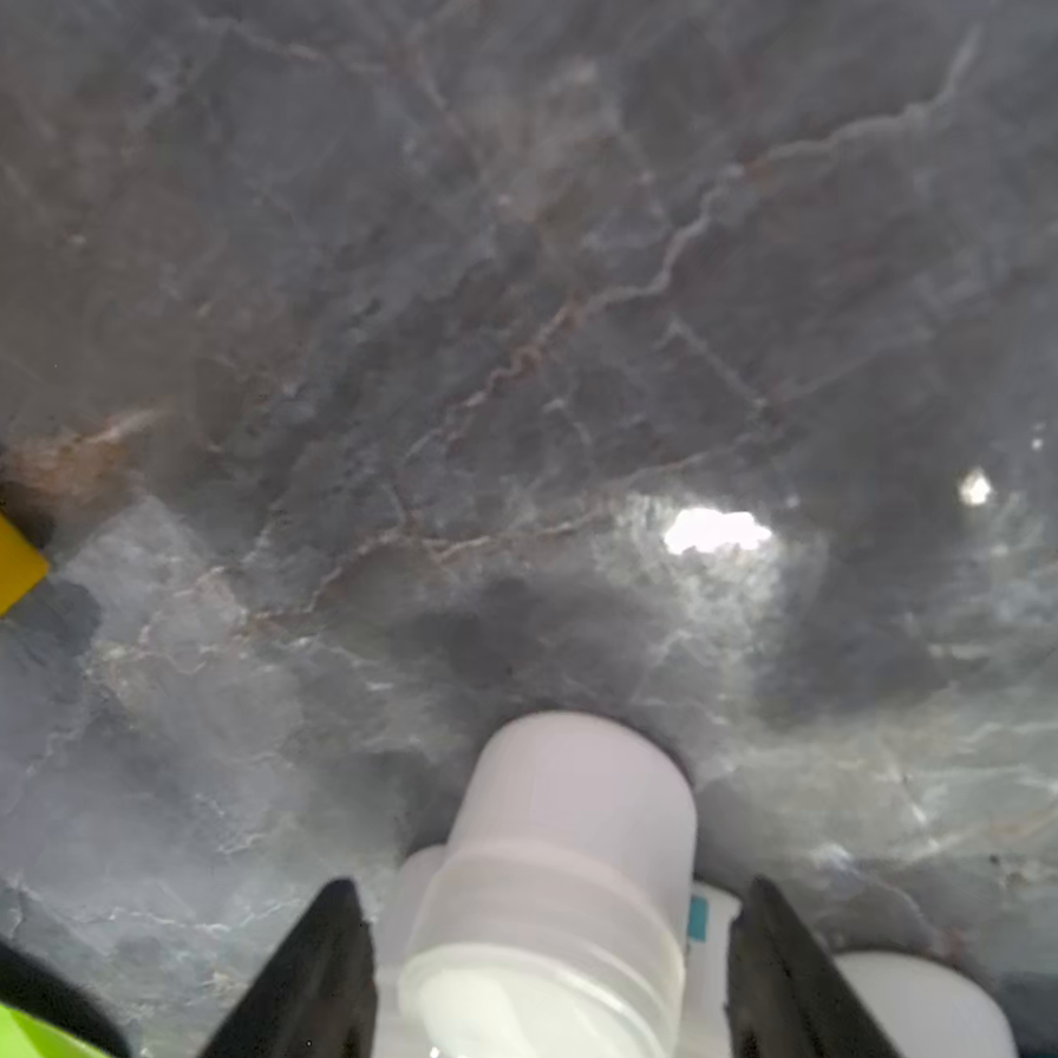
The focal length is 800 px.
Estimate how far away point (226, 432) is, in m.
0.103
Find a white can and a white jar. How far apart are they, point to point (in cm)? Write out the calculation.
White can: at (941, 1021), depth: about 11.2 cm
White jar: at (548, 953), depth: about 8.7 cm
Gap in the image plane: about 6.0 cm
Depth gap = 11.2 - 8.7 = 2.5 cm
Straight-line distance = sqrt(gap in the image plane^2 + depth gap^2) = sqrt(6.0^2 + 2.5^2) = 6.5 cm
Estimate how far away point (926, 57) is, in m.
0.065
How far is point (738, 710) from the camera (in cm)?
10.5
